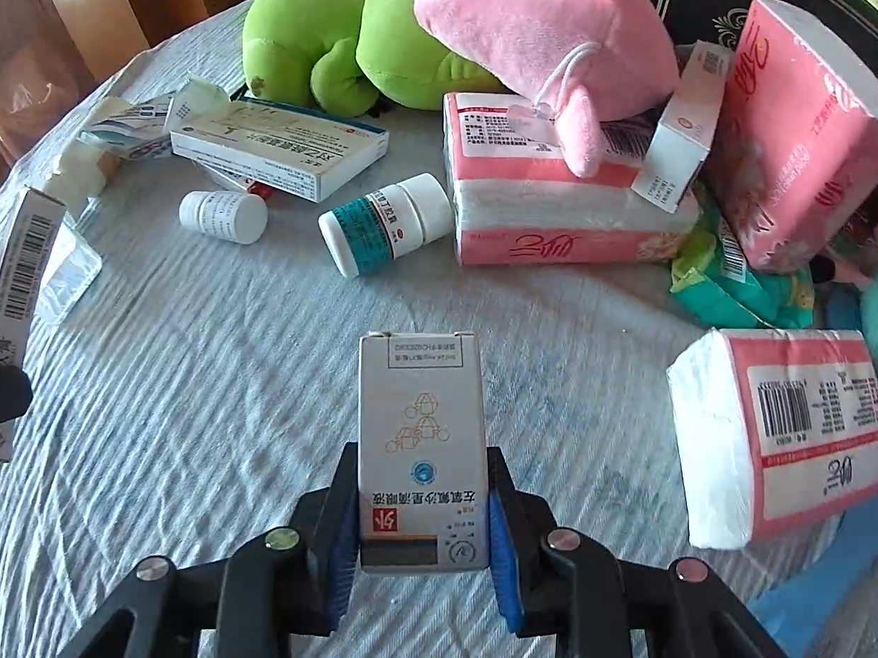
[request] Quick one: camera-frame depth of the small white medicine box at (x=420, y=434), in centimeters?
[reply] 10.4
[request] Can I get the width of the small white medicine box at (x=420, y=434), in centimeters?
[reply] 3.1
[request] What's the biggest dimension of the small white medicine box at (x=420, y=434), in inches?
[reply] 2.4
